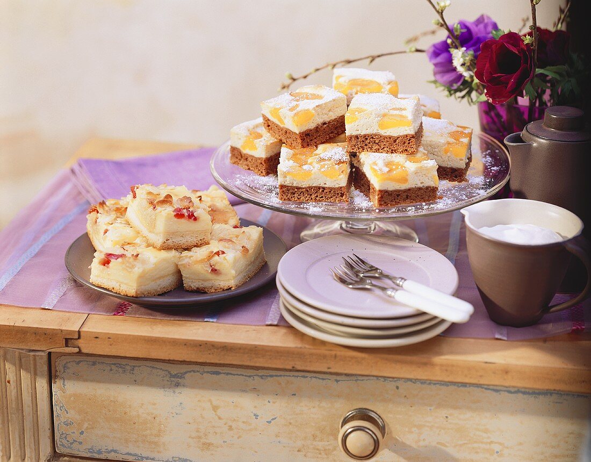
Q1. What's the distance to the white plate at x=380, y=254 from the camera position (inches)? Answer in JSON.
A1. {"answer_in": 39.8}

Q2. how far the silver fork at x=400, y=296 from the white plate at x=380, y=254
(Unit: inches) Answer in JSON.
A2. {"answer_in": 4.4}

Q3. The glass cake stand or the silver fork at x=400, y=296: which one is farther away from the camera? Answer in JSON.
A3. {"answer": "glass cake stand"}

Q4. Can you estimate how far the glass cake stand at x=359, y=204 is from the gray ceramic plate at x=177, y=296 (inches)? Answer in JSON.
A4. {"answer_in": 9.0}

